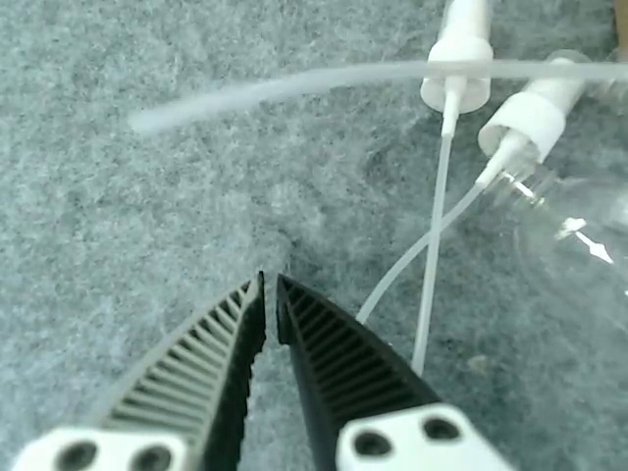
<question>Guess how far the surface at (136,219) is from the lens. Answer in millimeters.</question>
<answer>150 millimeters.</answer>
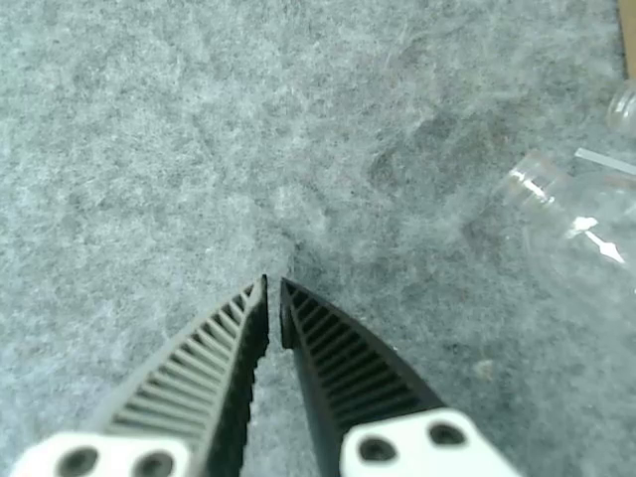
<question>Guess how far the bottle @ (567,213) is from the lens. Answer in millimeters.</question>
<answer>145 millimeters.</answer>
